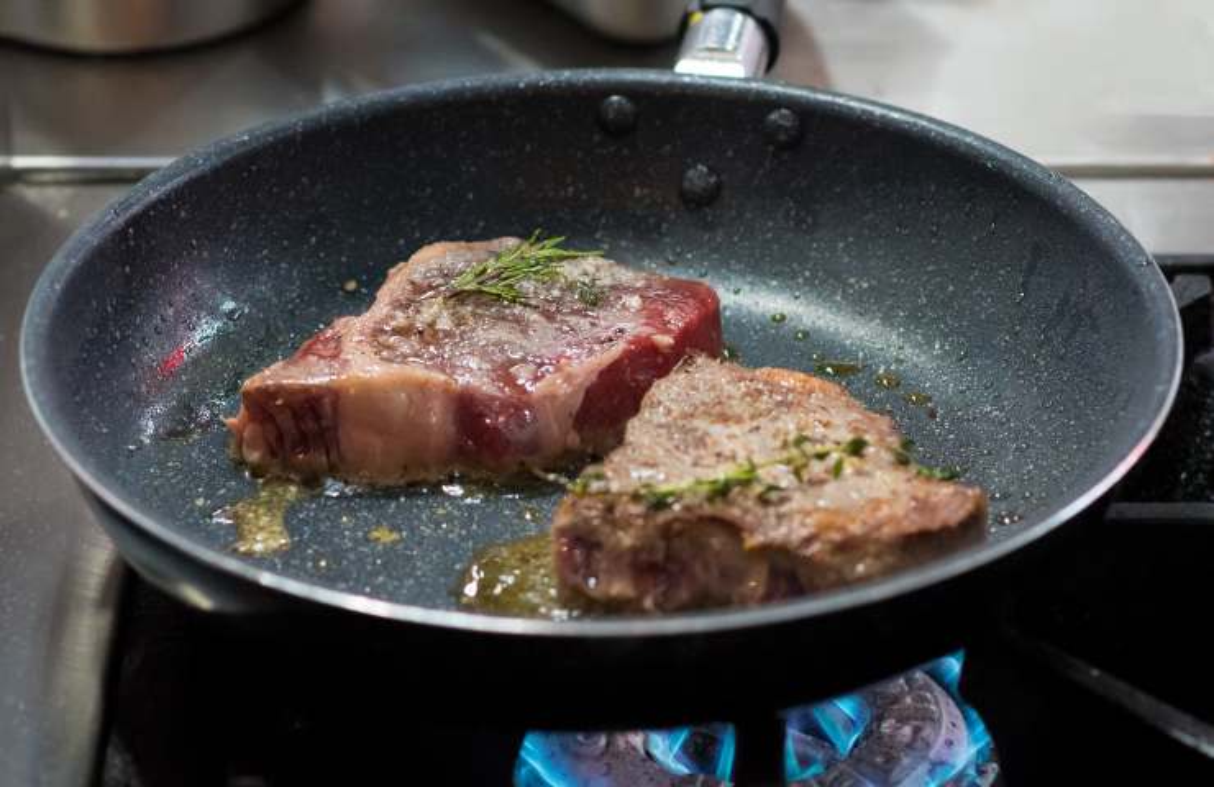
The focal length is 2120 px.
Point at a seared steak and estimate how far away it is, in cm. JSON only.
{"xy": [470, 371], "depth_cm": 54.1}
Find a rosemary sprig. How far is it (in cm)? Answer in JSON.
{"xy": [515, 268], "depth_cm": 57.1}
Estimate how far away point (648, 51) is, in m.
0.748
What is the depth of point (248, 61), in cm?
75.7
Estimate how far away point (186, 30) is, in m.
0.753
